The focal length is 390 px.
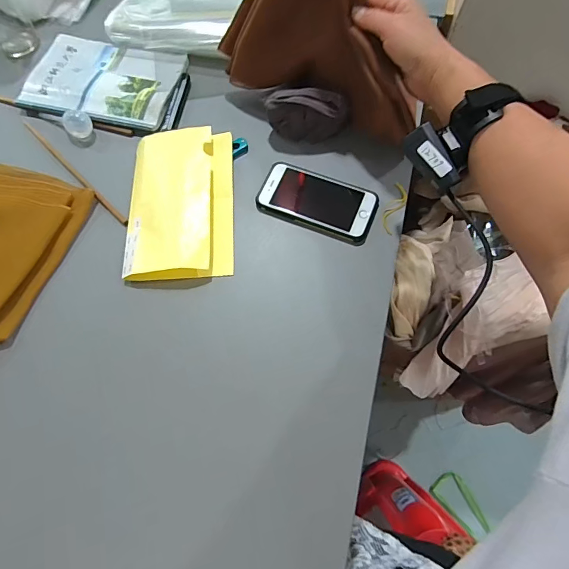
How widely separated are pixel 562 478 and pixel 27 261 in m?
0.531

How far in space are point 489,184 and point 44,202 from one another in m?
0.503

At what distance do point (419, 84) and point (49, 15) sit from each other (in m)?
0.594

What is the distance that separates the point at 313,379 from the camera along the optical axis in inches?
16.73

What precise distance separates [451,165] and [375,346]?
0.196 metres

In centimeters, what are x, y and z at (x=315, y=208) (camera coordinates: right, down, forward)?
(3.8, -9.3, 47.9)

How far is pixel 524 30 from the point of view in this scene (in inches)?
22.52

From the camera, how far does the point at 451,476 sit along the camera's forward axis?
0.997 meters

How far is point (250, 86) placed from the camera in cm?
53.8

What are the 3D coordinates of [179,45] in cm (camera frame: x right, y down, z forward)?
(-15.4, -35.2, 57.2)

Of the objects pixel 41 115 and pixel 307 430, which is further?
pixel 41 115

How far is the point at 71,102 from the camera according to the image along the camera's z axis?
1.769ft

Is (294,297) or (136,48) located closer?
(294,297)

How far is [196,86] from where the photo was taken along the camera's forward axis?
1.832ft

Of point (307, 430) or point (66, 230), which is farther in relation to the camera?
point (66, 230)

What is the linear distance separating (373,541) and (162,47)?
0.721 m

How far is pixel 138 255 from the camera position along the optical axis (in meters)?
0.456

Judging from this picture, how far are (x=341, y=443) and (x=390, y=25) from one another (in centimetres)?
41.7

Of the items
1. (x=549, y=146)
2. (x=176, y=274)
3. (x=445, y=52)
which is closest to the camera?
(x=549, y=146)

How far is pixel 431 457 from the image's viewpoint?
1.020m

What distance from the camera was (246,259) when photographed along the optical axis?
1.526 feet

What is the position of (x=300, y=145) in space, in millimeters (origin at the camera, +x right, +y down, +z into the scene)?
(21, -183, 515)

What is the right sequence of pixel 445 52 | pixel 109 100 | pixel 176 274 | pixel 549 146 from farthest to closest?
pixel 109 100 → pixel 176 274 → pixel 445 52 → pixel 549 146
